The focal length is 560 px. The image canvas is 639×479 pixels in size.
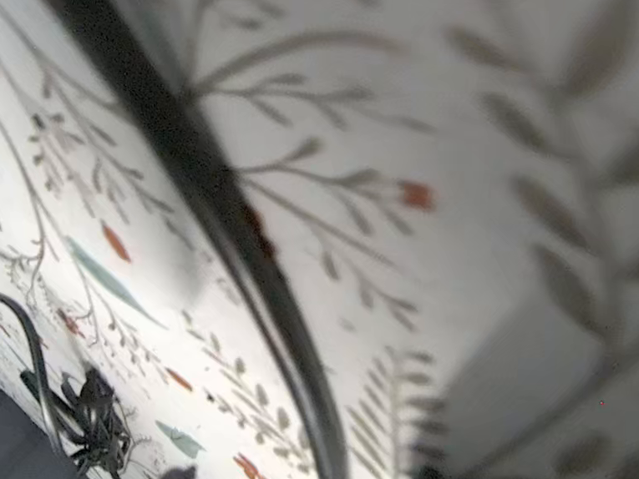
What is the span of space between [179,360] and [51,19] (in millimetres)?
89

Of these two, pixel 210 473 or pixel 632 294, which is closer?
pixel 632 294

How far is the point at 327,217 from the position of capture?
2.70 inches

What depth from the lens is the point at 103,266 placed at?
133mm

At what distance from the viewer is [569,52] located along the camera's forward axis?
3.9 centimetres

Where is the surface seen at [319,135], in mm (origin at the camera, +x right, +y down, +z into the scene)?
(0, -11, 60)

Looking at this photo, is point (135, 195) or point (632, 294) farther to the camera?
point (135, 195)

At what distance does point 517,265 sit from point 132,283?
3.77 inches

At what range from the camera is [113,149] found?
91mm

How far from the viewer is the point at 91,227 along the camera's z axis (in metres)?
0.121

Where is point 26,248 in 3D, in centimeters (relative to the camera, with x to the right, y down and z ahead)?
(-8.8, 0.2, 16.7)

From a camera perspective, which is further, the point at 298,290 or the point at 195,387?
the point at 195,387

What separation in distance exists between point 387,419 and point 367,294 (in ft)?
0.094

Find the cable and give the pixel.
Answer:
(137,73)

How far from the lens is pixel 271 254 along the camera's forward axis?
0.083m

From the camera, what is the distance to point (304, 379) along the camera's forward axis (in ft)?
0.321

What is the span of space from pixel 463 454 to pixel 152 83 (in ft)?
0.216

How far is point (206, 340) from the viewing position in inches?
4.80
